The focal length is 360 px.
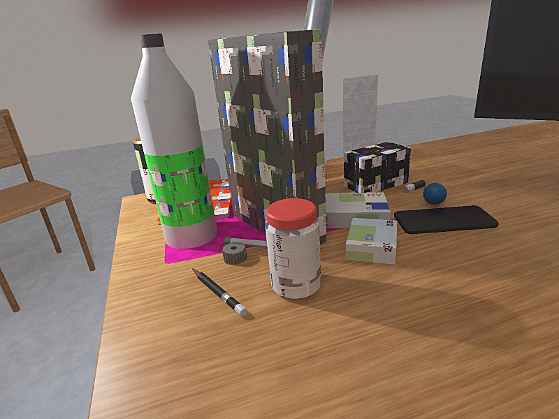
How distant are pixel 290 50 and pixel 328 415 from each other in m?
0.38

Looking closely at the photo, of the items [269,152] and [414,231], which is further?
[414,231]

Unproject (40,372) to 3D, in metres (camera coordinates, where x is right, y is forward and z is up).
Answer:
(-0.899, 1.364, -0.614)

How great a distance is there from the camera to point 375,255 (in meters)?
0.50

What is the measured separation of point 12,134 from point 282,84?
2.01 m

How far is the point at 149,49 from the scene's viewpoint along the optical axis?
1.585 feet

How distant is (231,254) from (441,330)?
0.934 ft

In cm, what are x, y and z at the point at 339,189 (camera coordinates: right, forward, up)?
(12.6, 75.5, 4.2)

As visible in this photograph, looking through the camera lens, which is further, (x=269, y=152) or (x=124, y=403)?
(x=269, y=152)

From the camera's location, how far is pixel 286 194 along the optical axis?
1.695ft

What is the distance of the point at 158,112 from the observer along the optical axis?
49.0 cm

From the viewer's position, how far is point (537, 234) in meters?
0.54

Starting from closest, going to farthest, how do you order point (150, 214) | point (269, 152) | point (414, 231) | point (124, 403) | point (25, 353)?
point (124, 403)
point (269, 152)
point (414, 231)
point (150, 214)
point (25, 353)

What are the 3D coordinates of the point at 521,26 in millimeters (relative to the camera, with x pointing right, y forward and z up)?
(353, 528, 266)

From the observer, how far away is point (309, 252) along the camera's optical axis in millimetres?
420

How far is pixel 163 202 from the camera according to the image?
55.2 cm

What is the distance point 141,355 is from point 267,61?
373mm

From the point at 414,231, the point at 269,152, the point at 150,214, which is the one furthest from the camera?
the point at 150,214

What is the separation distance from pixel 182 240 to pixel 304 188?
21.6 cm

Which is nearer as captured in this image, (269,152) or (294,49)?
(294,49)

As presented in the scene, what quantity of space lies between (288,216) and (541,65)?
17.89 inches

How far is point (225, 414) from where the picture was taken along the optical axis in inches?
12.46

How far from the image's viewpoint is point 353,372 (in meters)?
0.34
